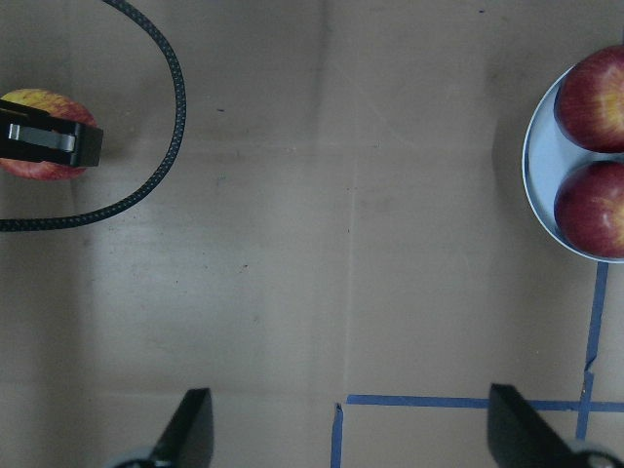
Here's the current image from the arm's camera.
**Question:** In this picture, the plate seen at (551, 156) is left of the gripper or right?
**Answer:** right

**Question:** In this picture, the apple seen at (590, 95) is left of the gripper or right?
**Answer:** right

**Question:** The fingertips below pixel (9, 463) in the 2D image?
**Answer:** no

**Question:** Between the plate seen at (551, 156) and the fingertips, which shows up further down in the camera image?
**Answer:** the fingertips

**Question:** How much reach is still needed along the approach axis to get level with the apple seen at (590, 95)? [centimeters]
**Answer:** 17.9 centimeters

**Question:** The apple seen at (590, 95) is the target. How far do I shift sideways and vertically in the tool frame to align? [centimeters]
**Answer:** 18.8 centimeters to the right / 14.4 centimeters up

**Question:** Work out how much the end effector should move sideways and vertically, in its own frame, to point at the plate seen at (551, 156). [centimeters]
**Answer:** 19.2 centimeters to the right / 10.4 centimeters up

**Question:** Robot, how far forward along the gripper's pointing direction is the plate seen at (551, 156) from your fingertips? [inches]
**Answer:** 9.4 inches

